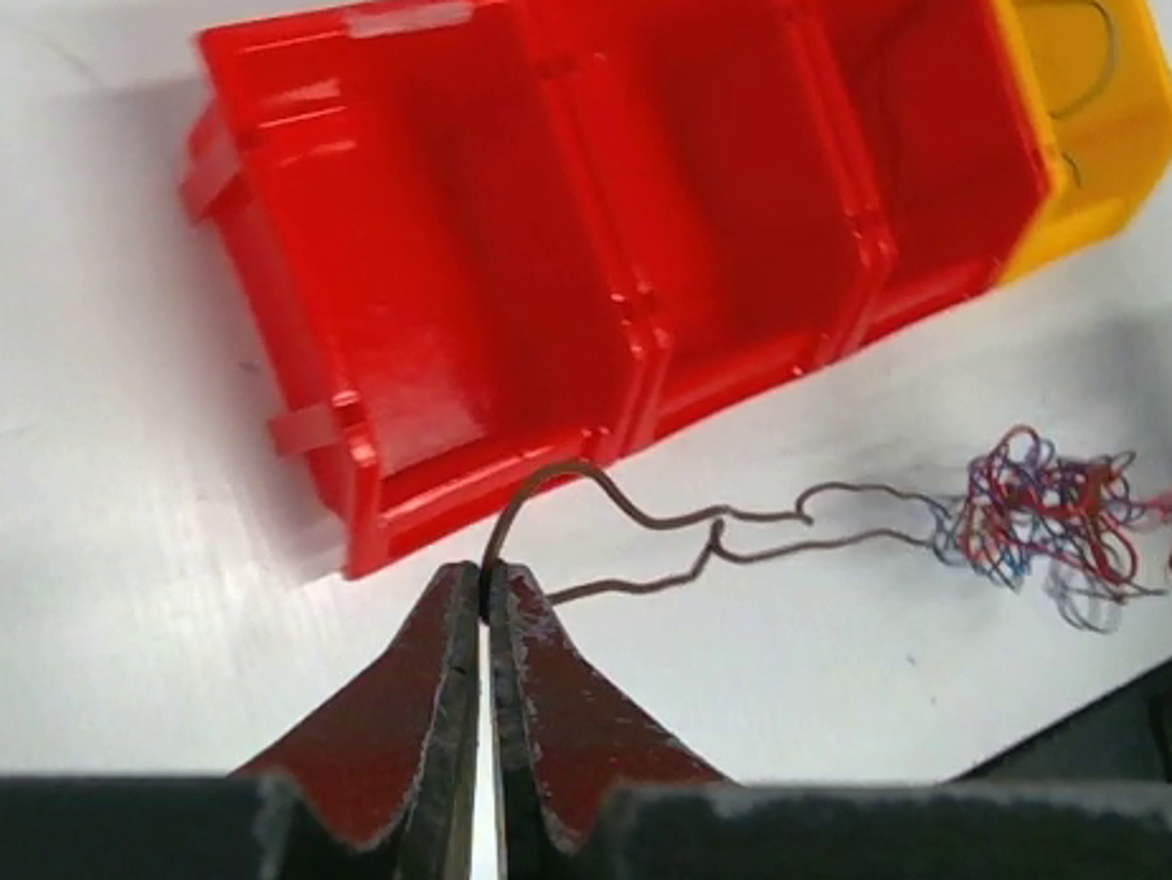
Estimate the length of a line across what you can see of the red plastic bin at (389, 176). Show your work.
Physical size ≈ 17.9 cm
Opposite edges: (322, 10), (504, 498)
Size in the image = √((504 − 322)² + (498 − 10)²) = 521 px
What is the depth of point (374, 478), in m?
0.355
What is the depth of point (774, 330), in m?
0.485
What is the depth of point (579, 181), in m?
0.389
